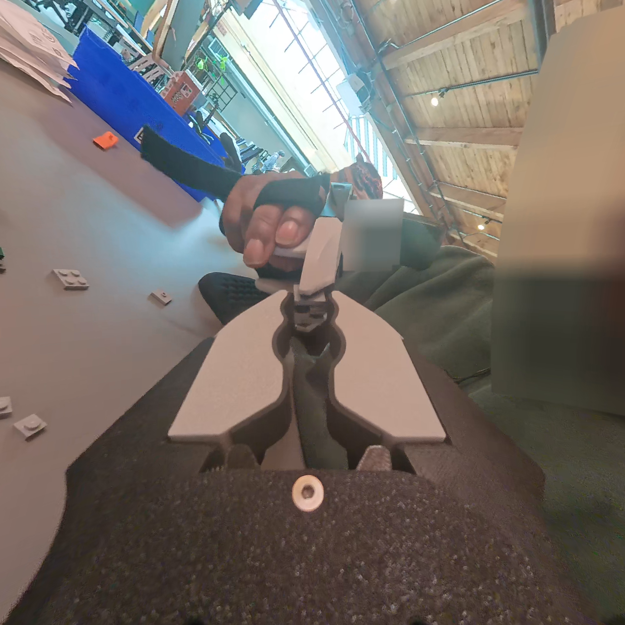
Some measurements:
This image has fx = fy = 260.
**depth from camera for pixel <378, 125>
(in centimeters)**
464.3 cm

**Is pixel <517, 63> less than 570 cm from the camera?**
yes

**Could you estimate how far pixel <616, 432> is from the camera in centimeters?**
19.4 cm

**How far away does pixel <476, 275> sit from the point where this was shot in centimeters?**
33.5 cm

